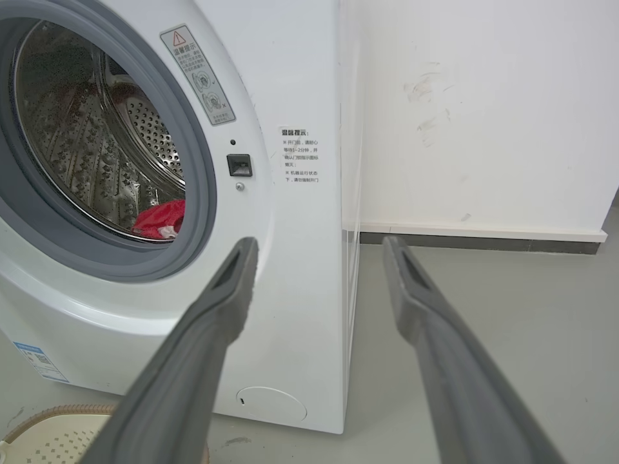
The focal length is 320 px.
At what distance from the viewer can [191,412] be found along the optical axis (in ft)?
0.210

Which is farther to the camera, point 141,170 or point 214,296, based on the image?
point 141,170

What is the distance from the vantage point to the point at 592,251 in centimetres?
86.5

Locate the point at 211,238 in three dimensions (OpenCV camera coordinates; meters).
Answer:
(-0.113, 0.007, 0.365)

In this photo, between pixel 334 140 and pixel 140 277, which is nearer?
pixel 334 140

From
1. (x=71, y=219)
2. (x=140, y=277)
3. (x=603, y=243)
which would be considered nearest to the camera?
(x=140, y=277)

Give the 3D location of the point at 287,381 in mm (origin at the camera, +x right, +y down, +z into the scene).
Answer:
(-32, 217, 460)

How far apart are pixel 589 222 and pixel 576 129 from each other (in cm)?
27.5

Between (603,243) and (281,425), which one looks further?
(603,243)

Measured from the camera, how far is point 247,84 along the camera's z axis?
0.245 meters

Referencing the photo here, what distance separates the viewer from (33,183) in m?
0.455

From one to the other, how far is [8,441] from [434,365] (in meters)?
0.604

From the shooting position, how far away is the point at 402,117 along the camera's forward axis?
791 mm

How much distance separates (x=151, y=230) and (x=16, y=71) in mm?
270

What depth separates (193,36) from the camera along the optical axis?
25.1 centimetres

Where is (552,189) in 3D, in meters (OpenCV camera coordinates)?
(0.634, -0.112, 0.801)

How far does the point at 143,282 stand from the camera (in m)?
0.430

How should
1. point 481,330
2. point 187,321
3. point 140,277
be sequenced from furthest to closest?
point 481,330 → point 140,277 → point 187,321

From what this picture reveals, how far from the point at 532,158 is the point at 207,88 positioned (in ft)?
2.689

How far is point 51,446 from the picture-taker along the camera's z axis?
45.6cm

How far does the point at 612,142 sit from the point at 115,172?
1.151 meters

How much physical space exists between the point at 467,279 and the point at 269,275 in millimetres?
673

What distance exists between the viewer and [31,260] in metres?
0.451
